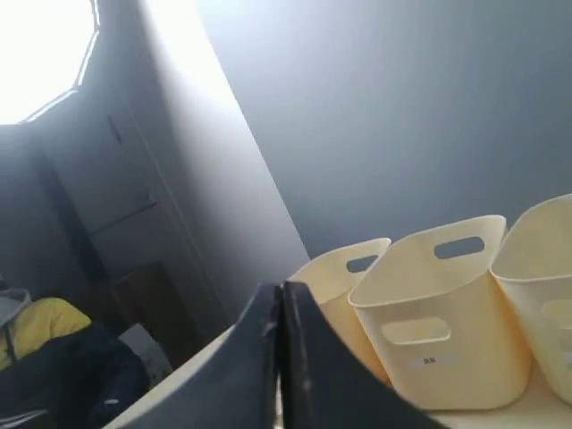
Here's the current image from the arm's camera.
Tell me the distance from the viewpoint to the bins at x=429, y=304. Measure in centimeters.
Roughly 47.1 centimeters
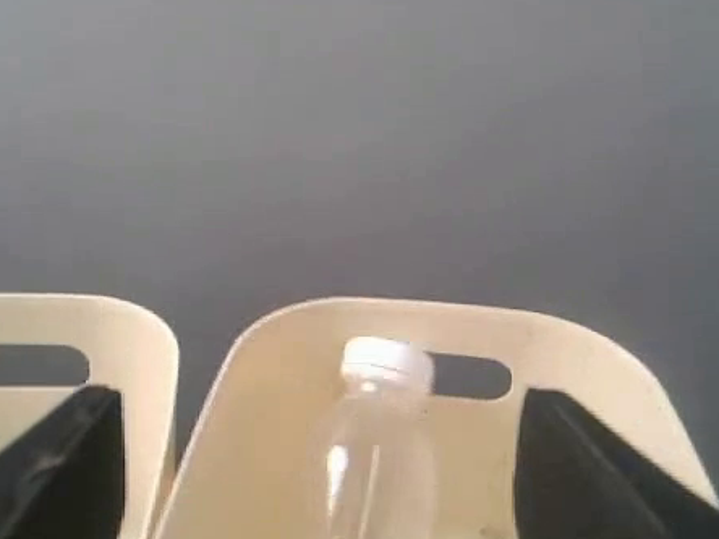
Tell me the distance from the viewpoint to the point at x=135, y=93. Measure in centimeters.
Roughly 62.1 centimeters
